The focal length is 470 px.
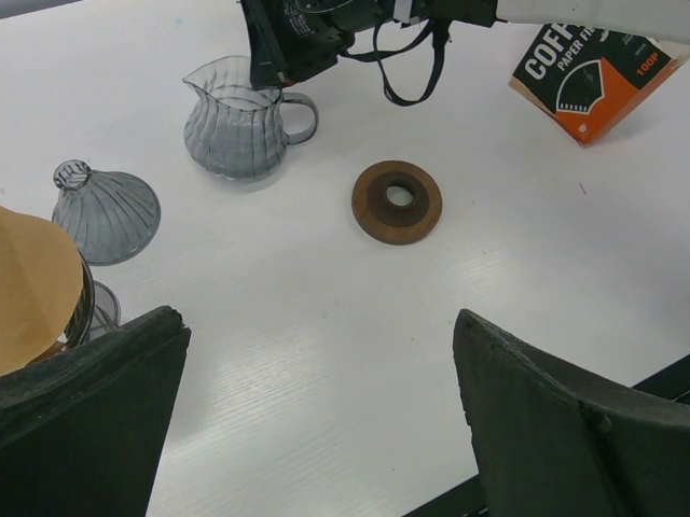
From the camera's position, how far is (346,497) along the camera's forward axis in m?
0.41

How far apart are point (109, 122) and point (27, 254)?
32.1cm

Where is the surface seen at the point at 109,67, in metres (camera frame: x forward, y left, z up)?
(0.553, 0.284, 0.230)

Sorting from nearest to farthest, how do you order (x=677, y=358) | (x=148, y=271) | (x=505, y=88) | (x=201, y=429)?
(x=201, y=429) → (x=148, y=271) → (x=677, y=358) → (x=505, y=88)

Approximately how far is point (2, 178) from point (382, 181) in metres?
0.41

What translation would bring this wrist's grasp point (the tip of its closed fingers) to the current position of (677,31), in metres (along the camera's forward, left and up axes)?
(0.093, -0.179, 0.134)

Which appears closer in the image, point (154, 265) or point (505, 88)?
point (154, 265)

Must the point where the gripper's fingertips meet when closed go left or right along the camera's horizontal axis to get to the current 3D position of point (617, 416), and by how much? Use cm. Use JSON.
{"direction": "right", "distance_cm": 4.7}

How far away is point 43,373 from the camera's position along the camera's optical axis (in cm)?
8.8

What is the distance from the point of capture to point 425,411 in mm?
447

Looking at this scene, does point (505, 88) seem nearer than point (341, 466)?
No

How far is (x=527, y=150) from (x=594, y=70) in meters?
0.11

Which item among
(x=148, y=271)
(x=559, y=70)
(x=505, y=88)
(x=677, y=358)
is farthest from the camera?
(x=505, y=88)

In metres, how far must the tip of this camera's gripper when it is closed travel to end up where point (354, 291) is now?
0.34

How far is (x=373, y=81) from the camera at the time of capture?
58.8 cm

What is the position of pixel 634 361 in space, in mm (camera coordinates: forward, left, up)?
(491, -301, -107)

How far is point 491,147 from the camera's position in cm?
57.1

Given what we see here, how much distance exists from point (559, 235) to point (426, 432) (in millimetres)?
270

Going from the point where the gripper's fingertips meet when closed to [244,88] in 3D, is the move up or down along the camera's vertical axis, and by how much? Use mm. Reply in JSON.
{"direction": "up", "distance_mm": 185}

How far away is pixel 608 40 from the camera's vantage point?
50.2 cm

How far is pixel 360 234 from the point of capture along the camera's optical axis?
508 mm

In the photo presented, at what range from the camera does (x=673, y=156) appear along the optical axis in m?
0.60

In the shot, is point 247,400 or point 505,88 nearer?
point 247,400

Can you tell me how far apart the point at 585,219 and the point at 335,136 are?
30.6 centimetres

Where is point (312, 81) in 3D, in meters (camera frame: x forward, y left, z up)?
(0.578, 0.041, 0.219)

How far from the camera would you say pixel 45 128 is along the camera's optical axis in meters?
0.51

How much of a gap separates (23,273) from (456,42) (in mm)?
578
